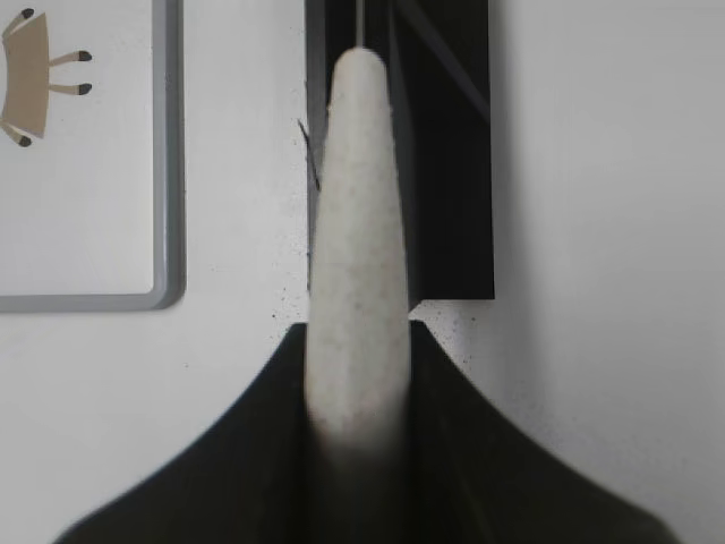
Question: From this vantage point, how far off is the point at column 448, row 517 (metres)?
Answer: 0.064 m

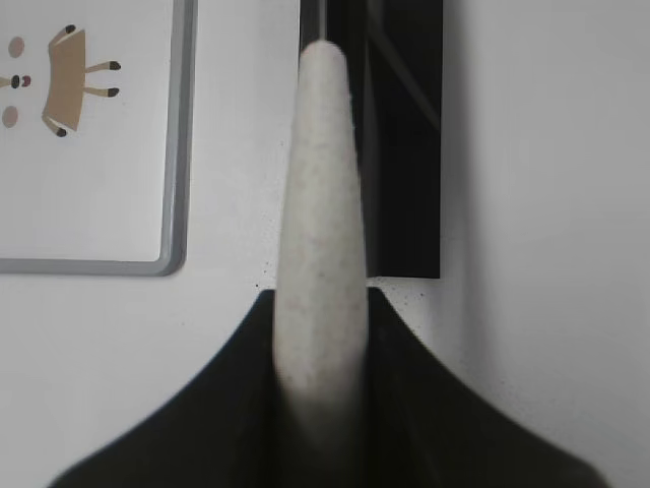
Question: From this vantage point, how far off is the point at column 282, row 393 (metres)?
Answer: 0.088 m

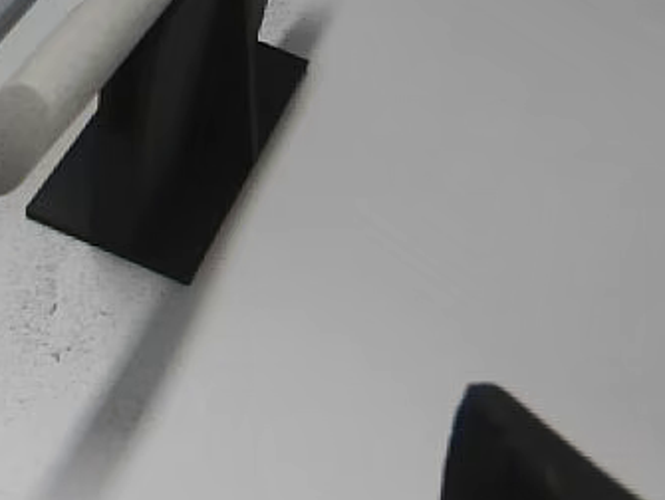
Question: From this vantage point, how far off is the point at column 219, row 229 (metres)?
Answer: 0.422 m

